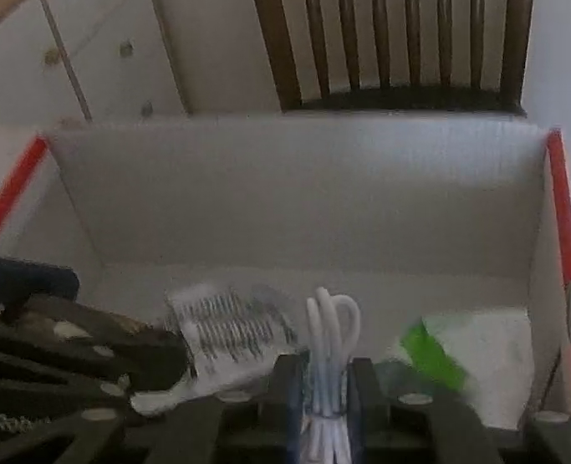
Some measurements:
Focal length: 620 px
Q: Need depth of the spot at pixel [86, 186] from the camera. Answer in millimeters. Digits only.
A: 352
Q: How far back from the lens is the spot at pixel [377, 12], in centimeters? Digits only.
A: 97.2
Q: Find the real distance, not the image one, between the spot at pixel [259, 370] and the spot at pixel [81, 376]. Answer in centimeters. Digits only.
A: 15.7
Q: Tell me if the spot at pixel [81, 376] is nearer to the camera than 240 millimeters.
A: yes
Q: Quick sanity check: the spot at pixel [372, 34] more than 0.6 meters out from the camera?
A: yes
